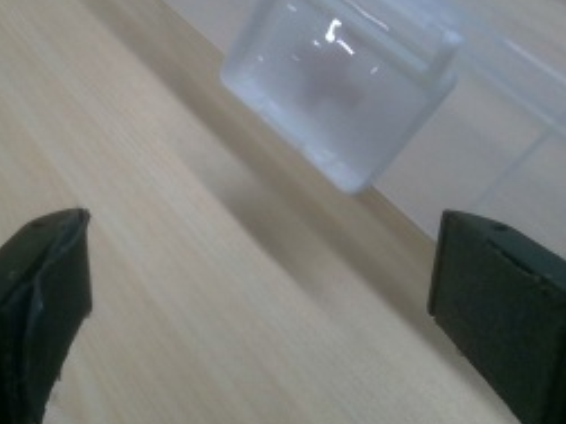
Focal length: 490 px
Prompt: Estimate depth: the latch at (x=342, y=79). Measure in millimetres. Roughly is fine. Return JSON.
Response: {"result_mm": 163}

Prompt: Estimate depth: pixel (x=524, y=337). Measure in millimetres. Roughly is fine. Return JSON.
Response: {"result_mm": 81}

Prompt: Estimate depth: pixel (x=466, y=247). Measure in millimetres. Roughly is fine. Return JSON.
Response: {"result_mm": 94}

